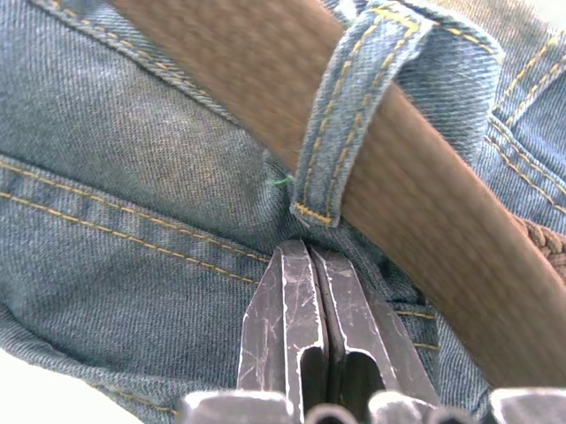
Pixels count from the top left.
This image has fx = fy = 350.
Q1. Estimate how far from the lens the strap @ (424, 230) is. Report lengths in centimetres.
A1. 8.4 centimetres or so.

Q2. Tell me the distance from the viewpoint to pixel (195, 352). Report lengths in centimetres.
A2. The camera is 8.8 centimetres from pixel (195, 352).

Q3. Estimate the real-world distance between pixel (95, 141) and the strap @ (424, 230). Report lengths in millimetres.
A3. 83 millimetres

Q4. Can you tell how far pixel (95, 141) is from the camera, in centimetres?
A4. 8.4 centimetres from the camera.

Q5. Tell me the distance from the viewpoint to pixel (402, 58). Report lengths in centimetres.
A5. Maybe 7.2 centimetres.

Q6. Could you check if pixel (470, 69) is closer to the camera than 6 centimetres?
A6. no

